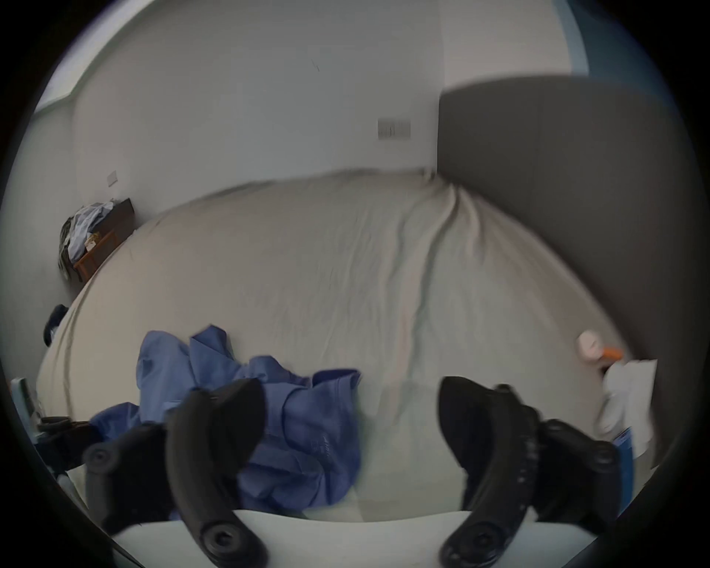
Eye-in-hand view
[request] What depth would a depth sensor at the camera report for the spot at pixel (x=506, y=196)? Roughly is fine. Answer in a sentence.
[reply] The picture puts the spot at pixel (x=506, y=196) at a depth of 49 cm.
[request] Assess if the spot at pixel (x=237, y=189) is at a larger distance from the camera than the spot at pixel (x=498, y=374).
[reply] Yes
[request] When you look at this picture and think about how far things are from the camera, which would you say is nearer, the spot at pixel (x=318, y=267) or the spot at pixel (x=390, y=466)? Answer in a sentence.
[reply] Of the spot at pixel (x=318, y=267) and the spot at pixel (x=390, y=466), nearest the camera position is the spot at pixel (x=390, y=466).
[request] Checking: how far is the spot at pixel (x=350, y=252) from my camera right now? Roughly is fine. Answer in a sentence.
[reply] Judging by eye, the spot at pixel (x=350, y=252) is 48 cm from the camera.
